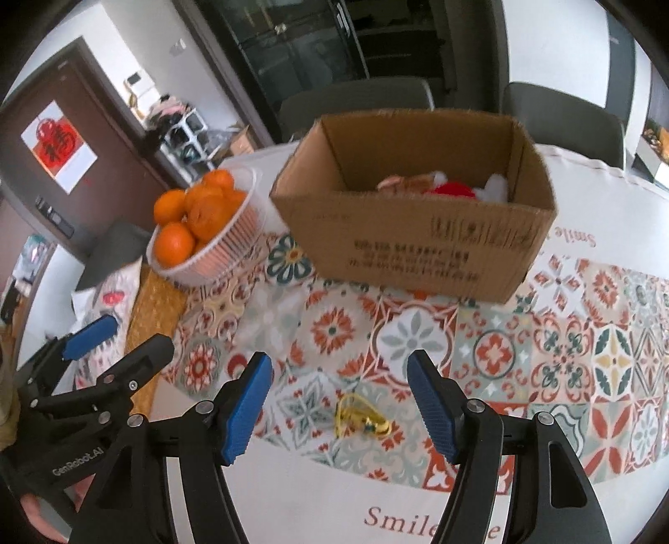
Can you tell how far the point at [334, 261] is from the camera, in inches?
10.9 inches, roughly.

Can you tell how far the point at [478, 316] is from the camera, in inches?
9.9 inches, roughly.

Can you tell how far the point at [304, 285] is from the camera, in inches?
13.3 inches, roughly.

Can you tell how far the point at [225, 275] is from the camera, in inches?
15.6 inches, roughly.

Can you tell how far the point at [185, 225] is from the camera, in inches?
13.0 inches, roughly.

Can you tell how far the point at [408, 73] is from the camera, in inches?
45.0 inches, roughly.

